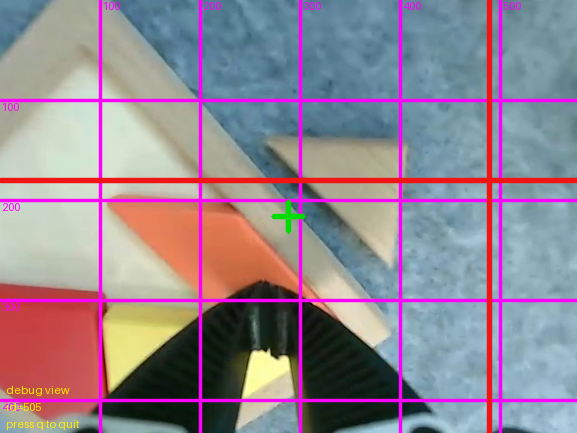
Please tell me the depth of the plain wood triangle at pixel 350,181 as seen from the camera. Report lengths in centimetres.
11

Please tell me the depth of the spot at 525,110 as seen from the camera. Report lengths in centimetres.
11

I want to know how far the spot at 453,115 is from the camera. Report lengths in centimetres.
11

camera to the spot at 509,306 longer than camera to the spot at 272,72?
Yep.

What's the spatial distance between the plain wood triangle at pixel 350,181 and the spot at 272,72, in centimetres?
3

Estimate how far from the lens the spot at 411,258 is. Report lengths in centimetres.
12

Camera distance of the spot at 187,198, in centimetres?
12

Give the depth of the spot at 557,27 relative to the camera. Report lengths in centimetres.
10

